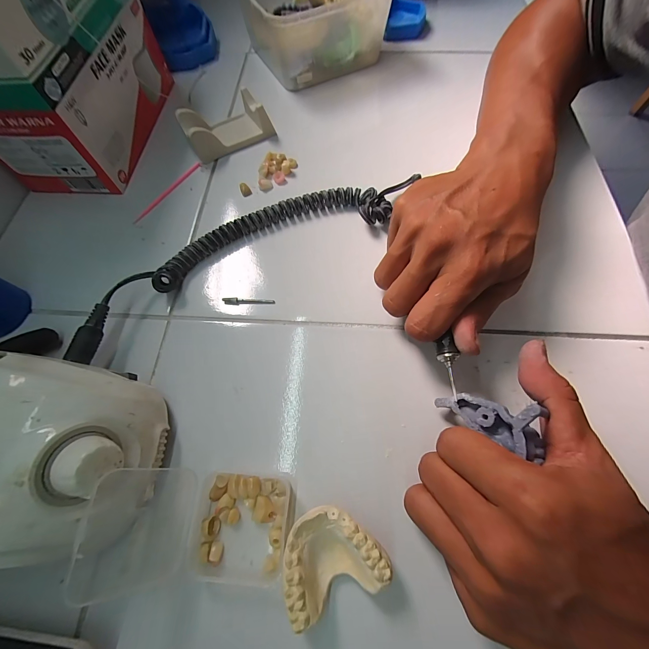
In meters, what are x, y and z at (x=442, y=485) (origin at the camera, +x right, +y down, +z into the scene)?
(0.064, 0.087, 0.160)

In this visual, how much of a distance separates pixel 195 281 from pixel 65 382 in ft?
0.41

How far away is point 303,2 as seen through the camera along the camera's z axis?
0.35 m

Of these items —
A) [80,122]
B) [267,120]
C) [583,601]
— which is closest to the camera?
[583,601]

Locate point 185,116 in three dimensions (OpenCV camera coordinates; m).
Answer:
(-0.143, -0.215, 0.306)

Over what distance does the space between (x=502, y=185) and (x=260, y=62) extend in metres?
0.39

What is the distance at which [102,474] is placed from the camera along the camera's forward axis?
152 mm

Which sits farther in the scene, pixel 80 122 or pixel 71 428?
pixel 80 122

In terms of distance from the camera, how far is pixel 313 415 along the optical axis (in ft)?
0.73

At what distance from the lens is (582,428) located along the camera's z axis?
15.2 cm

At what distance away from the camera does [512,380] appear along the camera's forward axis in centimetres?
22.2

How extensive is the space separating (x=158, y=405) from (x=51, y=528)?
76 millimetres

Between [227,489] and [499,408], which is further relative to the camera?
[227,489]

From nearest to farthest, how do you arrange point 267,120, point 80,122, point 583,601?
point 583,601
point 80,122
point 267,120

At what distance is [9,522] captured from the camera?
0.456 ft

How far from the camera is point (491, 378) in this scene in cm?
22.3

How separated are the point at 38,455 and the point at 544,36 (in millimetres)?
460

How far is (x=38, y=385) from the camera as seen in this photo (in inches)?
6.33

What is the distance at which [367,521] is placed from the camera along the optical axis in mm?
189

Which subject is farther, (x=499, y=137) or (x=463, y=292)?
(x=499, y=137)

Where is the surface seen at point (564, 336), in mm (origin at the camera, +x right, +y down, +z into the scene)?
(188, 9, 233)

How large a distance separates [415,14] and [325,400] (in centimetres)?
53.6

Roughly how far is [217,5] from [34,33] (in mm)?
440
